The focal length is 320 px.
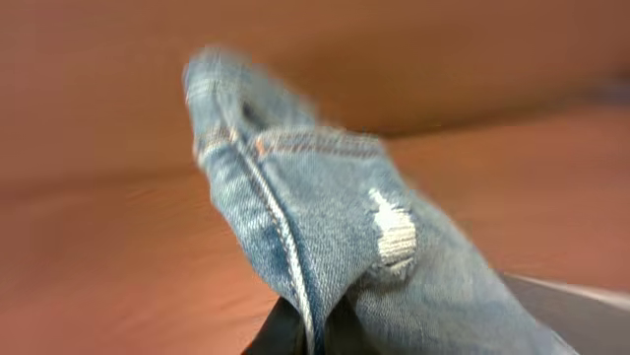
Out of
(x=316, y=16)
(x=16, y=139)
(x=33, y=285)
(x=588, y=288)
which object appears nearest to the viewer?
(x=316, y=16)

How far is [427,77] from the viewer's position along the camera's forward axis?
45.4 cm

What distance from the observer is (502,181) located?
515 mm

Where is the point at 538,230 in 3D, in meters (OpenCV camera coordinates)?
(0.339, 0.081, 0.473)

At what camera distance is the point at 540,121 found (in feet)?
1.802

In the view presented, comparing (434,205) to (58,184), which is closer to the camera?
(434,205)

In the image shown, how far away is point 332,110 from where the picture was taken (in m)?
0.498

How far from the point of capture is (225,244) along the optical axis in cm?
55.0

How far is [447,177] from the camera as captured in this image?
1.755 feet

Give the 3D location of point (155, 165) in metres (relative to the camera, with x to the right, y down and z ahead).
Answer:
(-0.289, -0.020, 0.585)

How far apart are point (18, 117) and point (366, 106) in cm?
48.1

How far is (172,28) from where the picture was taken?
0.318m

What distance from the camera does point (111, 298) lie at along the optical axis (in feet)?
1.774

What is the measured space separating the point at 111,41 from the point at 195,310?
39.7 centimetres

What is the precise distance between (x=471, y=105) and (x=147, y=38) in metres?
0.490

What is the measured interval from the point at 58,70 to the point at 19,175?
0.347 meters

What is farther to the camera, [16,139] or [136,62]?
[16,139]

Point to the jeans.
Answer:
[325,217]
